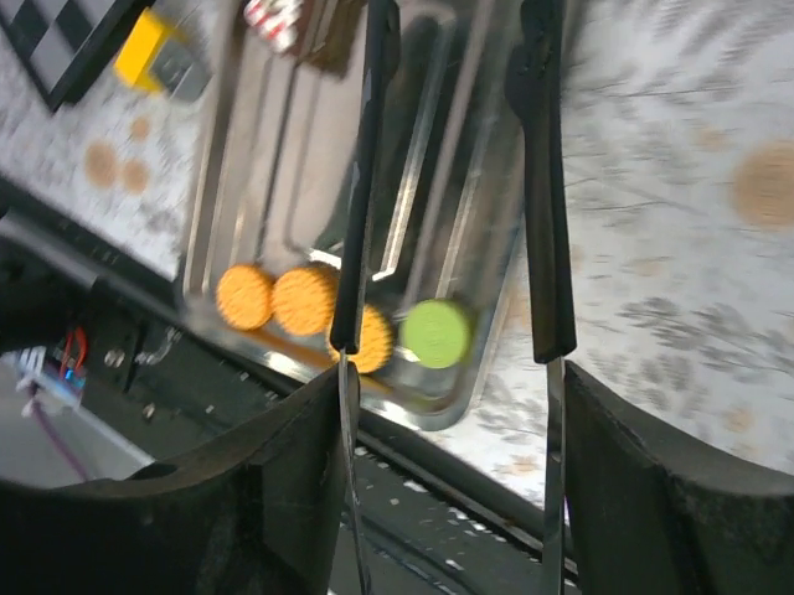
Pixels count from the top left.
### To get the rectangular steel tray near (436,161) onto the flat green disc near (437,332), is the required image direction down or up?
down

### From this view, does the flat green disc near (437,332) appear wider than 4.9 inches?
no

